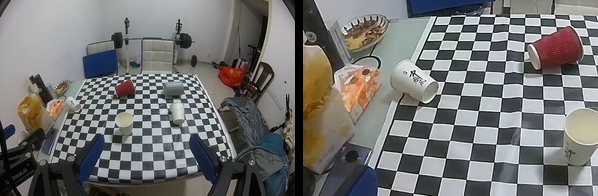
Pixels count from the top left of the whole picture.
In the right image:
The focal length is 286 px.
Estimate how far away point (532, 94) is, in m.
0.604
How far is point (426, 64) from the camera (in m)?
0.698
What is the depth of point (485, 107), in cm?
58.9
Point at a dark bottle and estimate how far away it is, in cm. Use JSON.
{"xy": [318, 29], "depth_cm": 54.1}
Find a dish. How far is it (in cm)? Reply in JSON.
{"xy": [365, 39], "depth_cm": 77.6}
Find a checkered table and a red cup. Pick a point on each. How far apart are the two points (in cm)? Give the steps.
Checkered table: pixel (486, 187), depth: about 46.3 cm
Red cup: pixel (555, 46), depth: about 61.5 cm
Gap across the image: about 30.0 cm
Depth gap = 61.5 - 46.3 = 15.2 cm
Distance = sqrt(gap across the image^2 + depth gap^2) = sqrt(30.0^2 + 15.2^2) = 33.6 cm
